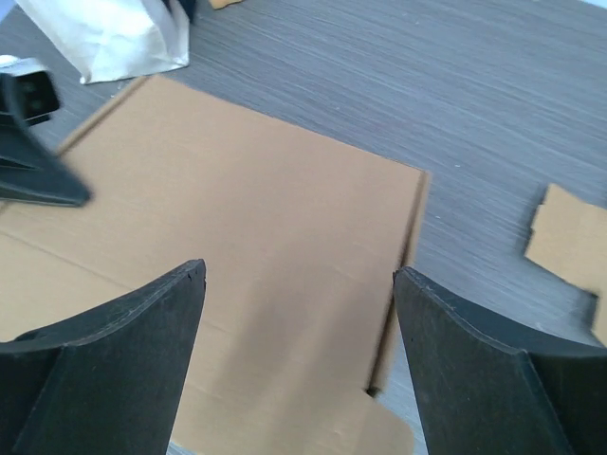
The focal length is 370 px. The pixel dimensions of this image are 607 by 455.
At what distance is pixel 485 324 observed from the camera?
3.40 inches

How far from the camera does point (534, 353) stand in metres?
0.062

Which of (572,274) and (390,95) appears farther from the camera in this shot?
(390,95)

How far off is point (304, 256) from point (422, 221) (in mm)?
205

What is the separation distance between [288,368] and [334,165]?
0.148 meters

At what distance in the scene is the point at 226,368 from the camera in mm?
204

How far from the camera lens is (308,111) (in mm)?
450

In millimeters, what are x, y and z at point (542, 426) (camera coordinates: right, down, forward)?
(40, 33, 61)

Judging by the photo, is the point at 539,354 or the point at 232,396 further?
the point at 232,396

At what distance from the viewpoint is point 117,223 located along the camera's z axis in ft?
0.792

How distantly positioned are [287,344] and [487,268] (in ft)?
0.853

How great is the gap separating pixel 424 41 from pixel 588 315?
35.6 cm

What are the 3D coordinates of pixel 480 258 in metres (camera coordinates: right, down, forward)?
(0.182, 0.032, 0.383)

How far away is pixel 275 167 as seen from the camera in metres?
0.273

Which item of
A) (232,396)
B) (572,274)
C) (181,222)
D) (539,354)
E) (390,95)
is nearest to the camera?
(539,354)

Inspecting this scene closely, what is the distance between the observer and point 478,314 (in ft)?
0.308

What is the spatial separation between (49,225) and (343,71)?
1.191 ft

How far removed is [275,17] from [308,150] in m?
0.308

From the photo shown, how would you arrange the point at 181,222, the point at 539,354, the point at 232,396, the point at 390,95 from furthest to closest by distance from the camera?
the point at 390,95 → the point at 181,222 → the point at 232,396 → the point at 539,354

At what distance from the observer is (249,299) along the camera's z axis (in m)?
0.224

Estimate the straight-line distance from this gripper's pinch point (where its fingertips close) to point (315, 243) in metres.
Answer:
0.098

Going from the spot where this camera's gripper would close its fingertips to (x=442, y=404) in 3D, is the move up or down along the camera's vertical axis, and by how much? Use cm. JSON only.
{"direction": "down", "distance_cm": 2.9}

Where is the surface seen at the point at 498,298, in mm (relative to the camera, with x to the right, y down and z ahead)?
(195, 71, 371)

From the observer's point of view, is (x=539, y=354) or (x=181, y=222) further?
(x=181, y=222)

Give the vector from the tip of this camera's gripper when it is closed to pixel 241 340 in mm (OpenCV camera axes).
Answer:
(-33, 47, 62)

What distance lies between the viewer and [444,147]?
41.9 cm

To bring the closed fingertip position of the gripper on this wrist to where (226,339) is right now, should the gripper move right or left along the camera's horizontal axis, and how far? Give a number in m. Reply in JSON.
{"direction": "left", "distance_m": 0.042}
